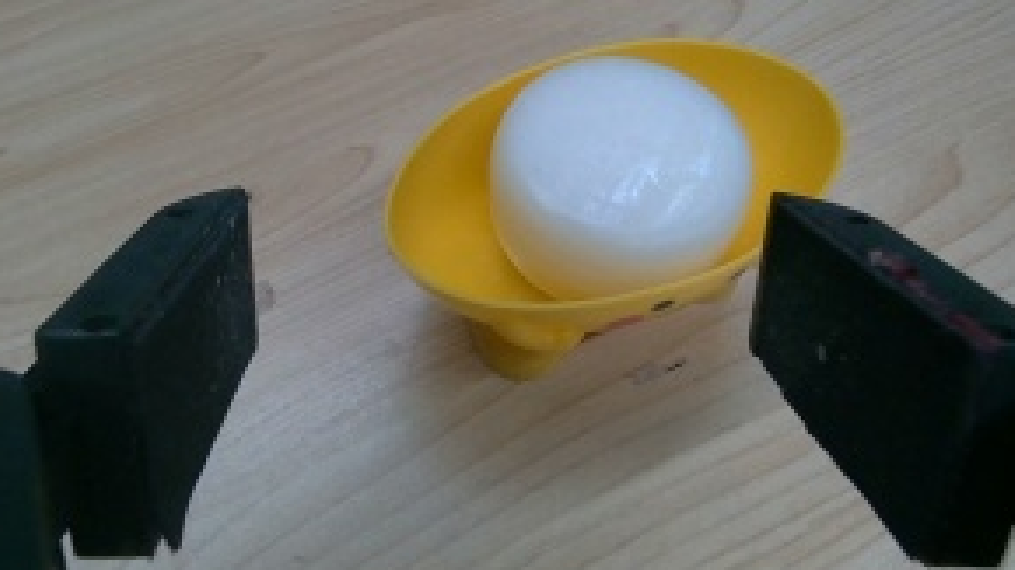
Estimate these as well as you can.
| the white ball @ (617, 145) width across | 6.4 cm. |
| measured distance the white ball @ (617, 145) to the yellow bowl @ (530, 326) | 4.9 cm. |
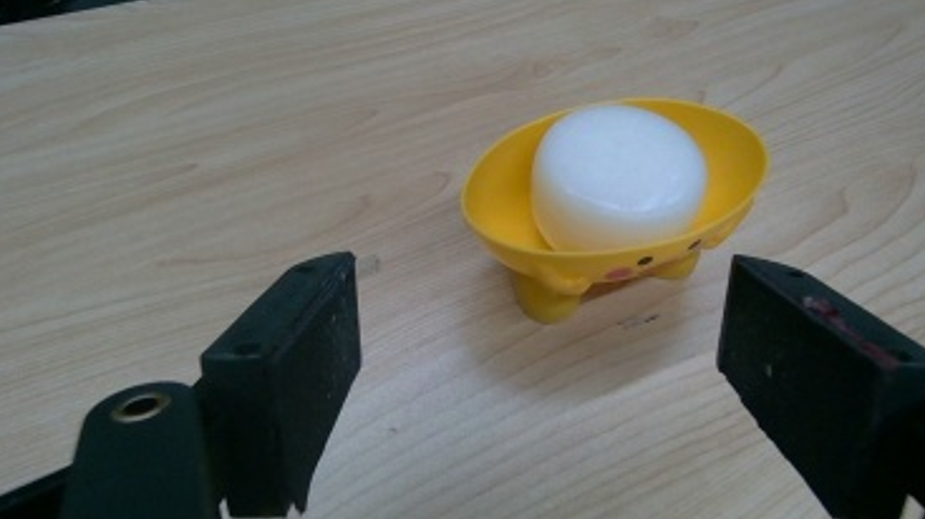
| measured distance the white ball @ (618, 175) to the yellow bowl @ (555, 275) | 4.2 cm. |
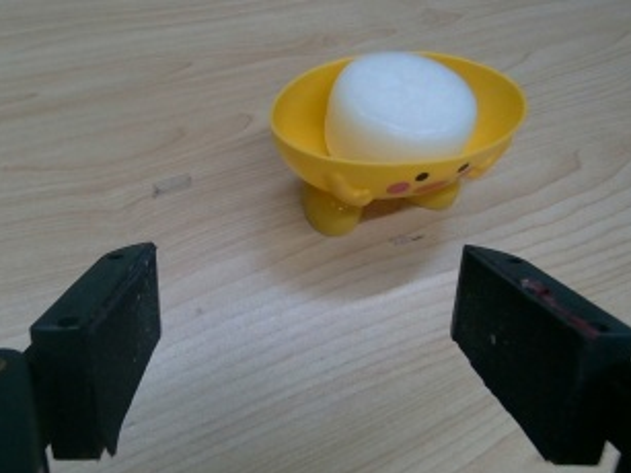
| measured distance the white ball @ (403, 107) to the small yellow bowl @ (346, 184) | 4.0 cm. |
